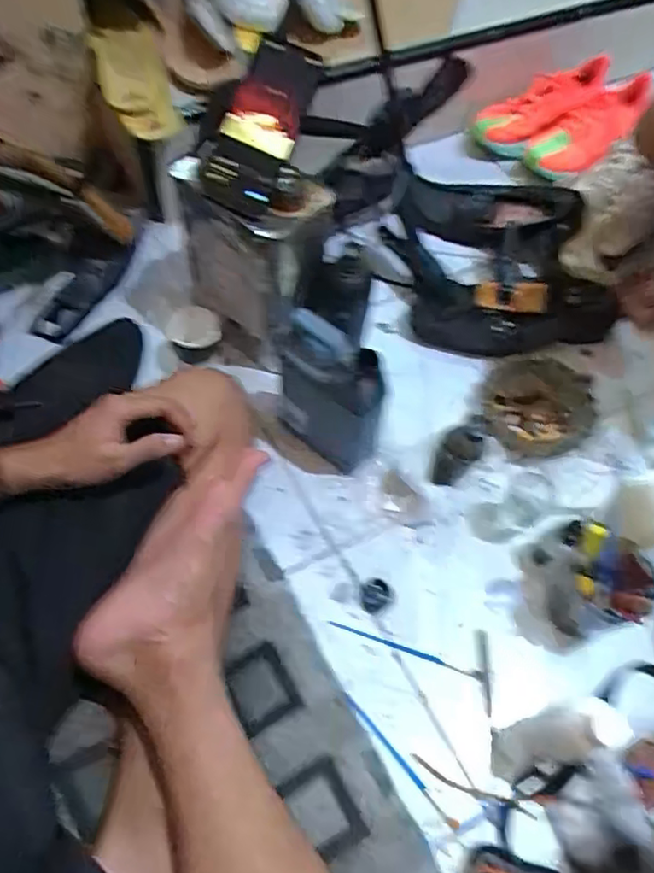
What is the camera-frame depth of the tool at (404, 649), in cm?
67.0
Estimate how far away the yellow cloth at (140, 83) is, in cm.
84.7
